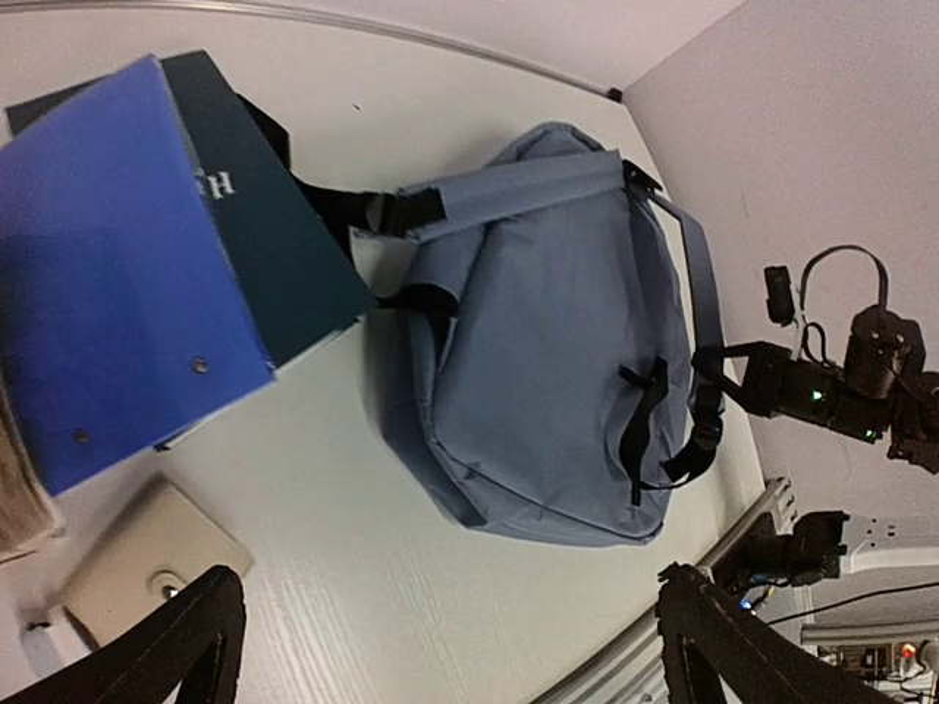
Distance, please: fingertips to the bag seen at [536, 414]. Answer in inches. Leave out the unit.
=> 12.4
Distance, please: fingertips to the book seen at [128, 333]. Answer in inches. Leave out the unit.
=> 9.0
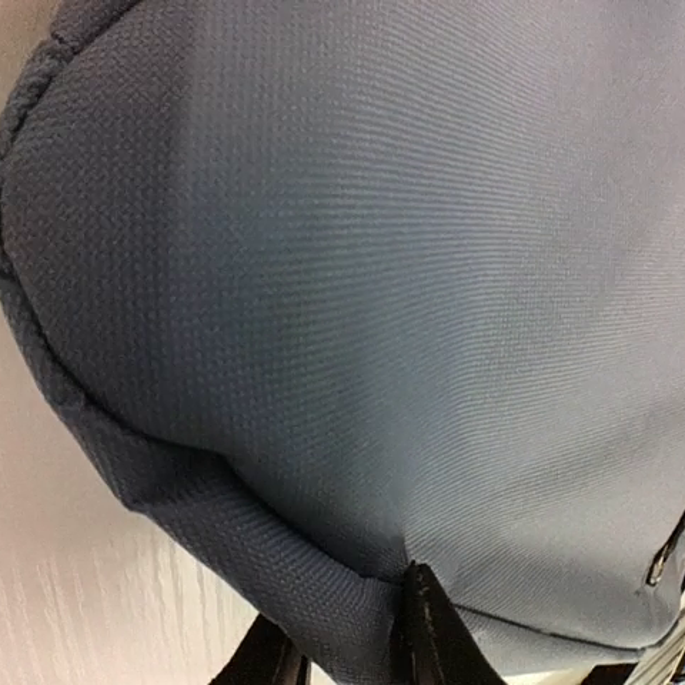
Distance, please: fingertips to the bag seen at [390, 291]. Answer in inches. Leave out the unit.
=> 2.4
